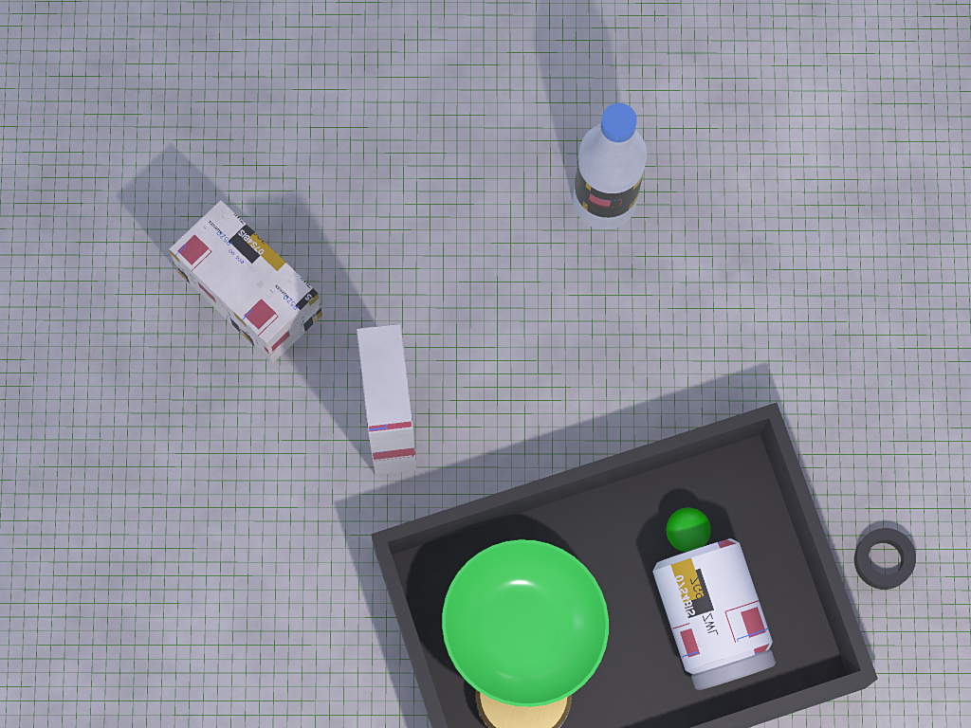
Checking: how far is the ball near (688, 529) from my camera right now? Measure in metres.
2.34m.

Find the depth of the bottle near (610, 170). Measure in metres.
2.32m.

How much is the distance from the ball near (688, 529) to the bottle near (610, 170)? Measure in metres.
0.33m.

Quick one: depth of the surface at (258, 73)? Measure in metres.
2.50m.

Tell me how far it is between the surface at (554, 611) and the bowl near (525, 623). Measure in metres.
0.03m.

